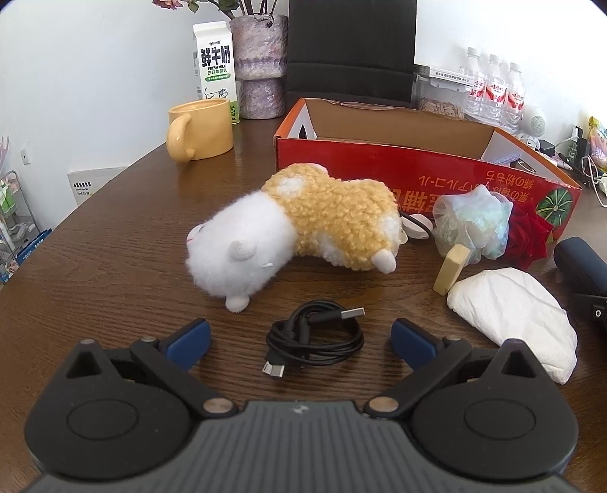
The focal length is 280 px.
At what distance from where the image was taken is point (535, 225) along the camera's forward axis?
6.52 inches

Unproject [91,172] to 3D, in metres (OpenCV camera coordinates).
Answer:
(-0.798, -0.308, 0.827)

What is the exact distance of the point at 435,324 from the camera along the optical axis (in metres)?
0.157

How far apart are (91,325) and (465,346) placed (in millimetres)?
213

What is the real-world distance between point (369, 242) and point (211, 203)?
0.182 m

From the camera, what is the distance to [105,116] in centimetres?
68.7

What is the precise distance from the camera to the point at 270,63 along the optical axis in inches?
18.69

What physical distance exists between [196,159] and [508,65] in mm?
732

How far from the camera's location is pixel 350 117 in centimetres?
38.8

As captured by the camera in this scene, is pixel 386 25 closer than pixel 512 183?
No

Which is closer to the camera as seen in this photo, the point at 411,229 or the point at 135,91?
the point at 411,229

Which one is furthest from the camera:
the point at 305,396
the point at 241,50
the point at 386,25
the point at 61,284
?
the point at 241,50

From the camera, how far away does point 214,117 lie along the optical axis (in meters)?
0.345

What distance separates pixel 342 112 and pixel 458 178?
0.796 ft

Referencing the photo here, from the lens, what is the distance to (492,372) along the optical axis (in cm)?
6.4

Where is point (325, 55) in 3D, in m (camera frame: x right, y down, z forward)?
(0.047, -0.388, 0.457)

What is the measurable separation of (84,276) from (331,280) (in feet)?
0.670

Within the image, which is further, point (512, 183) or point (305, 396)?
point (512, 183)

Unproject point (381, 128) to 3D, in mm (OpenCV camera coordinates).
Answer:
(122, -191, 392)

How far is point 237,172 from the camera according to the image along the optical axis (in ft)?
1.086

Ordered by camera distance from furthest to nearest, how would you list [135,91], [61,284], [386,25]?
1. [135,91]
2. [386,25]
3. [61,284]

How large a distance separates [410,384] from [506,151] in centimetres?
42.8

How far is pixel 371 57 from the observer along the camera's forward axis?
1.446 ft
